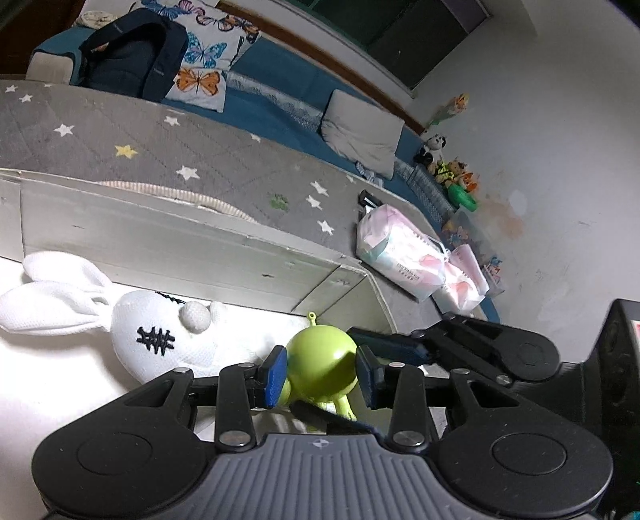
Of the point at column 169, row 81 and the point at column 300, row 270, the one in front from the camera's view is the point at column 300, row 270.
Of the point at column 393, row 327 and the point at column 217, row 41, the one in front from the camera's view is the point at column 393, row 327.
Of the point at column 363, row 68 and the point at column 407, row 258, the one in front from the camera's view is the point at column 407, row 258.
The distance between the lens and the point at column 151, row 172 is twenty-four centimetres.
